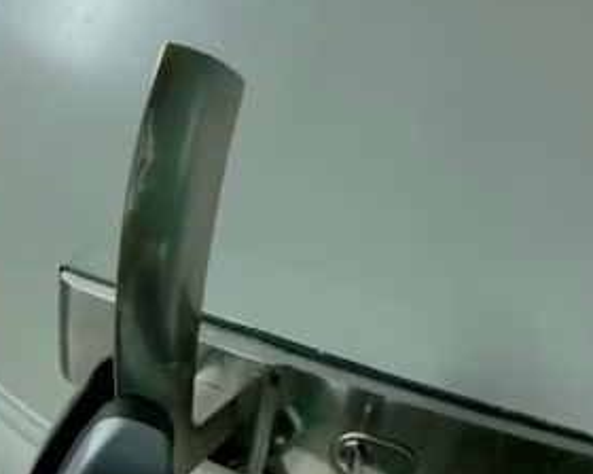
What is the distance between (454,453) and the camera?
0.345ft

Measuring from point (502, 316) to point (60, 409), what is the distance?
28.2 cm

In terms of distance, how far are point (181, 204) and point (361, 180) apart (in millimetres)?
70

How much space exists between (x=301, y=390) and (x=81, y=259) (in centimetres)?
14.8

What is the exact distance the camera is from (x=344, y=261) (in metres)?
0.13

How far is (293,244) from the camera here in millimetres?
140

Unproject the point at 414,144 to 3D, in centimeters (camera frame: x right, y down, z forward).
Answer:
(4.6, -3.9, 12.7)

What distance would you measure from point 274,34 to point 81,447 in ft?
0.59

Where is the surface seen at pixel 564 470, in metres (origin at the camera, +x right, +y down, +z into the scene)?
(0.123, 0.101, 0.090)

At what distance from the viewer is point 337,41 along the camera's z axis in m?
0.14

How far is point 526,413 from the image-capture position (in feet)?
0.34

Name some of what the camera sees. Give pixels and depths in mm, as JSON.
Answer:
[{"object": "door handle", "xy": [174, 231], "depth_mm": 101}, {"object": "steel lock plate", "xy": [513, 447], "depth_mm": 99}, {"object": "door lock", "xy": [382, 460], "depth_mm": 112}]

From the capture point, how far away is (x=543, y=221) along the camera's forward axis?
0.359 feet

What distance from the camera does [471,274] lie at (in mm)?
117

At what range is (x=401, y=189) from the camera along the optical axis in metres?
0.13

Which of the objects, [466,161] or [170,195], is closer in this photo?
[170,195]

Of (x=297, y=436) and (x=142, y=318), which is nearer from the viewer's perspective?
(x=142, y=318)
